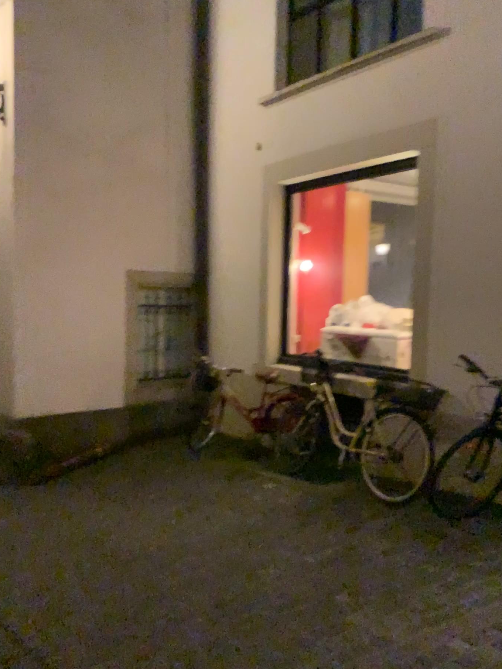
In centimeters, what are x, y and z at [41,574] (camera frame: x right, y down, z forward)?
(-125, 144, 356)

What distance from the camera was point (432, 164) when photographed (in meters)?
4.55

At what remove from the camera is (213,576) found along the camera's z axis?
3.37m

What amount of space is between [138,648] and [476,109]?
4.02 metres

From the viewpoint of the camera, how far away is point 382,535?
384 cm

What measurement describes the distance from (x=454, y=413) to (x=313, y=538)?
1.44 m

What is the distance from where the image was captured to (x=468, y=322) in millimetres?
4338

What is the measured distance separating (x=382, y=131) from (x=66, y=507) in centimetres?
405

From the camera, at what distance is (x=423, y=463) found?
4645 mm

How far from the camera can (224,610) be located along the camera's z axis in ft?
9.74

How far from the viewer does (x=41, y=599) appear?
10.6 ft

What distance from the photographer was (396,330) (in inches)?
195

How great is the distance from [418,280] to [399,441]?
127 cm

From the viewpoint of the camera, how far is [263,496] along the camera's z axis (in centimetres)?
479

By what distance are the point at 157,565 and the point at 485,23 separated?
4253 mm

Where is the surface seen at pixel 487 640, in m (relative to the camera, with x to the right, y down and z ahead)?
(1.02, 1.32, 2.58)

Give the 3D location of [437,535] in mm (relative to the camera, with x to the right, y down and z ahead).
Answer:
(1183, 1273, 3775)

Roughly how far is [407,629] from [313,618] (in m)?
0.44
